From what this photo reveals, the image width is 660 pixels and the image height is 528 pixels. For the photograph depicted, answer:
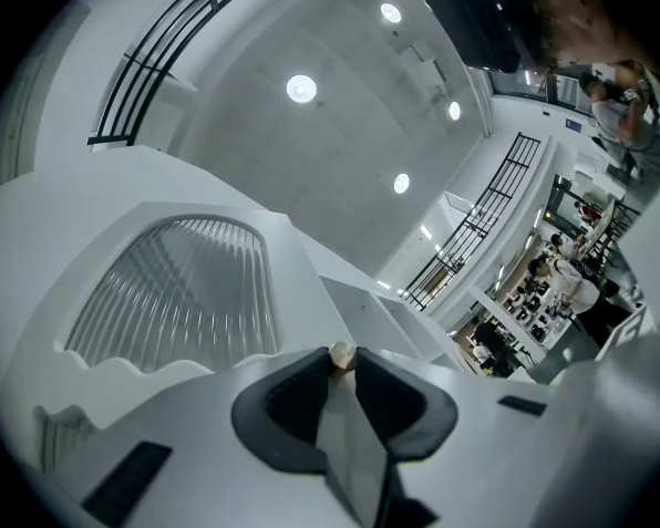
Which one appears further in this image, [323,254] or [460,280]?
[460,280]

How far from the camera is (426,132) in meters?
4.140

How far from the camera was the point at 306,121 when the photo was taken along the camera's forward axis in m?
3.315

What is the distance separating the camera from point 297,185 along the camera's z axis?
169.42 inches

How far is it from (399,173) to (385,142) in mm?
1105

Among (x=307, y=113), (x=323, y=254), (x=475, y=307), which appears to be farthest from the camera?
(x=475, y=307)

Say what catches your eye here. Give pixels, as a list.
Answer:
- ribbed glass panel [169,285]
- small round beige knob [342,353]

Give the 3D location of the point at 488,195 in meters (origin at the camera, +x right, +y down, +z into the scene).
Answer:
(4.693, -2.099, 3.594)

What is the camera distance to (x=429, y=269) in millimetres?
4771

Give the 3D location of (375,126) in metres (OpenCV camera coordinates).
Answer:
(1.223, -3.833, 3.807)

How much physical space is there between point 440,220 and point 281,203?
6.377 m

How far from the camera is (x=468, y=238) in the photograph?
4.250 meters

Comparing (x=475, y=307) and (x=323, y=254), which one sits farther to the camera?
(x=475, y=307)

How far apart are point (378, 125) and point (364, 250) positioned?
13.759 feet

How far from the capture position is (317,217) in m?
5.077

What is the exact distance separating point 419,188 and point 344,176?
2810 mm

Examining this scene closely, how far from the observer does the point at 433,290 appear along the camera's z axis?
446.4 centimetres

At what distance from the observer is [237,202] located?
132.2cm
